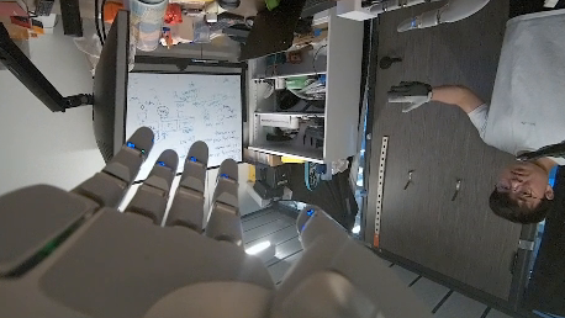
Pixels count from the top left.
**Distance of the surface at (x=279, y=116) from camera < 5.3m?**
Yes.

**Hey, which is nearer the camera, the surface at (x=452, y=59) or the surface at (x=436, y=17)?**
surface at (x=436, y=17)

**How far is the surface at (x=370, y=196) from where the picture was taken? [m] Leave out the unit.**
2.56

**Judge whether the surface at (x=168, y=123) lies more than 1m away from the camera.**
Yes.

